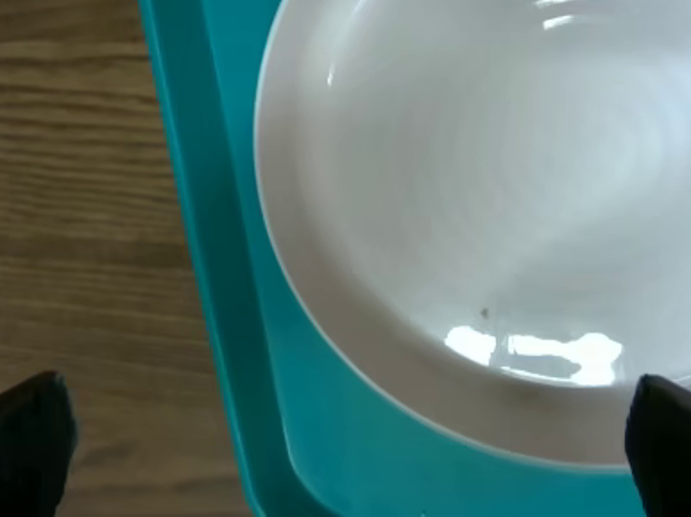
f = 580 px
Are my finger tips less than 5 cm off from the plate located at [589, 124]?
no

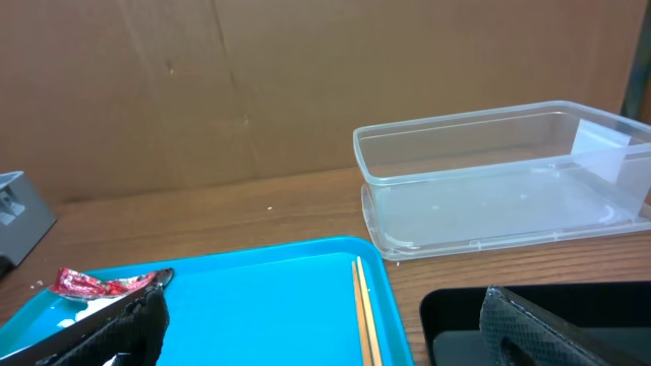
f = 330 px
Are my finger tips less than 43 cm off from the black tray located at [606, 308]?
yes

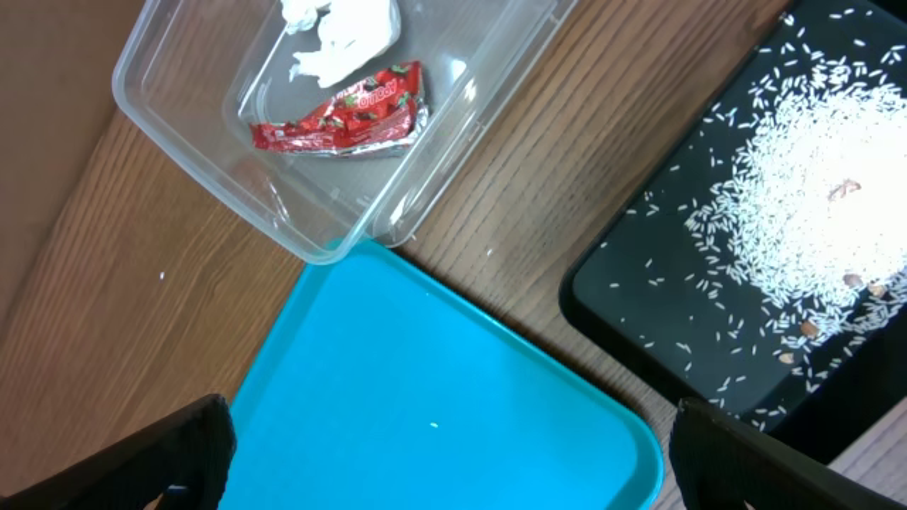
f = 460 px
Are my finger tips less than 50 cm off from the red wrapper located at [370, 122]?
yes

